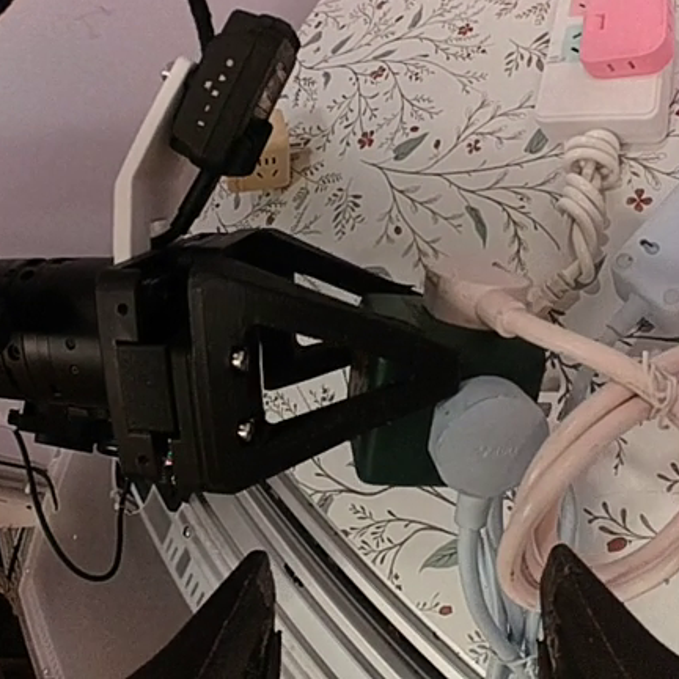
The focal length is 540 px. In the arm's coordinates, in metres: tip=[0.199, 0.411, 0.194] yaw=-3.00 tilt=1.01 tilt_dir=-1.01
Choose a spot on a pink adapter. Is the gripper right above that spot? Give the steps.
Pink adapter: pixel (629, 41)
Going straight down, the gripper lands at: (524, 558)
Offset right in the image: about 0.074 m
Offset up in the image: about 0.246 m
Image right, in the arm's axes = (cos(yaw), sin(yaw)) = (cos(-3.00), sin(-3.00)) = (-0.990, -0.141)
Image up, in the arm's axes = (-sin(yaw), cos(yaw)) = (0.141, -0.990)
Move = offset right * image right + offset up * image up = 0.074 * (-0.990, -0.141) + 0.246 * (0.141, -0.990) = (-0.039, -0.254) m
Target = tip + move = (0.199, 0.411) + (-0.039, -0.254) = (0.160, 0.157) m
Distance to move = sqrt((-0.039)^2 + (-0.254)^2) = 0.257 m
Lined up (within 0.02 m)? 0.257 >= 0.02, so no
